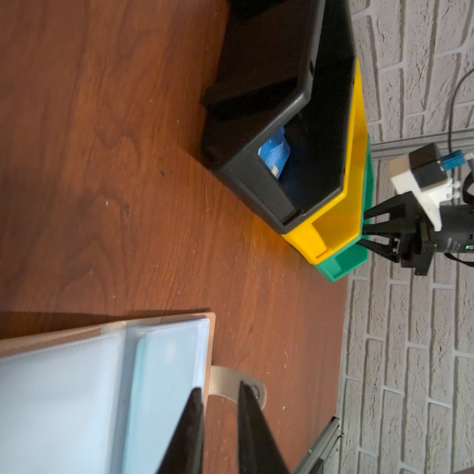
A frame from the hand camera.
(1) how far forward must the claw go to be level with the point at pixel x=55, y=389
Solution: Looks like 1.6 centimetres.
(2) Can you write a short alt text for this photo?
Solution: Black, yellow and green plastic bins on a wooden table beside a brick-patterned wall, with another robot gripper nearby.
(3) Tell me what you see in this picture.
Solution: From your wrist camera, you see a reddish-brown wooden surface with colored plastic bins, a small blue item in the black bin, a pale tray-like object with a wooden edge, and a second black gripper in front of a brick-patterned wall.
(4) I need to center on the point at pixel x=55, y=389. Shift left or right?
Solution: It's left for the point at pixel x=55, y=389.
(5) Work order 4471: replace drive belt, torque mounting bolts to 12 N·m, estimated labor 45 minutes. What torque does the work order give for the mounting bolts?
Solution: 12 N·m
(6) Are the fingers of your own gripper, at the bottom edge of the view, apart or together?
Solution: They are apart, so the gripper looks open.
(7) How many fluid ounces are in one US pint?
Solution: One US pint is 16 US fluid ounces.
